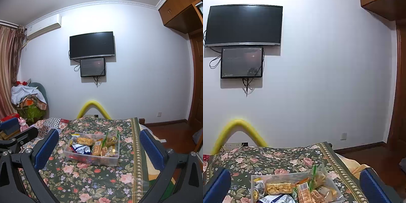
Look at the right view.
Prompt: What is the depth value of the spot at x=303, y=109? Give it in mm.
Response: 1697 millimeters.

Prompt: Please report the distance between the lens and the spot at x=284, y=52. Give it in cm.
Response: 152.6 centimeters.

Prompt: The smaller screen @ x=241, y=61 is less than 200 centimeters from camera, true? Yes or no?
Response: Yes.

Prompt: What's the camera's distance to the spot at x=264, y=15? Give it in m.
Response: 1.330 meters.

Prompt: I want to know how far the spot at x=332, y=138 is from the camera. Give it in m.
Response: 1.916 meters.

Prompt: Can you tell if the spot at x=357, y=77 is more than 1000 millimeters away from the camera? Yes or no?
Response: Yes.

